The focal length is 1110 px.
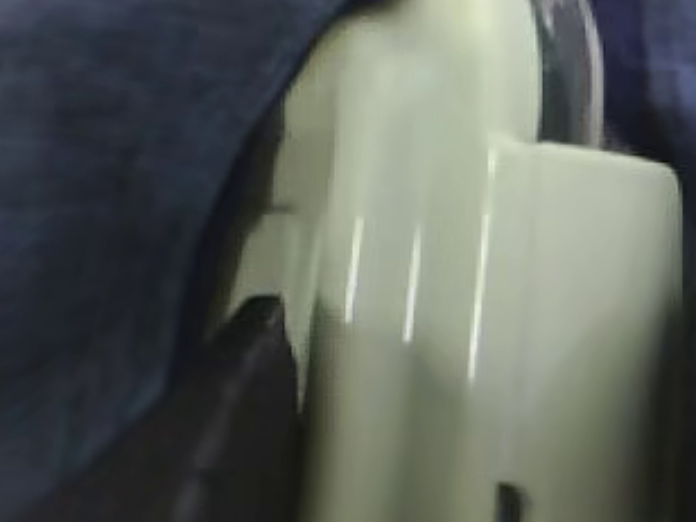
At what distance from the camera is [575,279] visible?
0.093 m

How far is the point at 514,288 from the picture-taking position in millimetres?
93

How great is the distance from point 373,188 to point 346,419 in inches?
0.82

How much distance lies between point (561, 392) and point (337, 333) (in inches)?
0.84

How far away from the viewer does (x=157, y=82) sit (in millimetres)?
109

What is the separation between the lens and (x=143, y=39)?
0.351 feet

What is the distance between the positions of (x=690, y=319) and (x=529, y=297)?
0.077 feet

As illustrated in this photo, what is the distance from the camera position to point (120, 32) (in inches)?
4.19

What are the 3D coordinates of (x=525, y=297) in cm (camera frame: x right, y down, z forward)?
(1.5, 0.3, 9.3)

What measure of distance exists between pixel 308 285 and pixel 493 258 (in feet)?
0.072

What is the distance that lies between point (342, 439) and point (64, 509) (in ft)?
0.090

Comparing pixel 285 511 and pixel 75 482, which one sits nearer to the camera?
pixel 75 482

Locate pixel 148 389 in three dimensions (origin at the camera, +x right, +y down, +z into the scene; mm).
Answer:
(-21, 13, 124)

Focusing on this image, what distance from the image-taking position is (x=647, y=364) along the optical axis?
0.319ft

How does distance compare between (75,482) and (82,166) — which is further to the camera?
(82,166)

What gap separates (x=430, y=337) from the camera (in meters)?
0.098

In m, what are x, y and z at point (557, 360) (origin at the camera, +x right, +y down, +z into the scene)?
(0.018, 0.008, 0.094)

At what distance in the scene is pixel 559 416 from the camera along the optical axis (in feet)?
0.309

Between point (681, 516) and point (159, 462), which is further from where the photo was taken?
point (681, 516)

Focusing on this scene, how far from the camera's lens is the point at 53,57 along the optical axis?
10.7cm
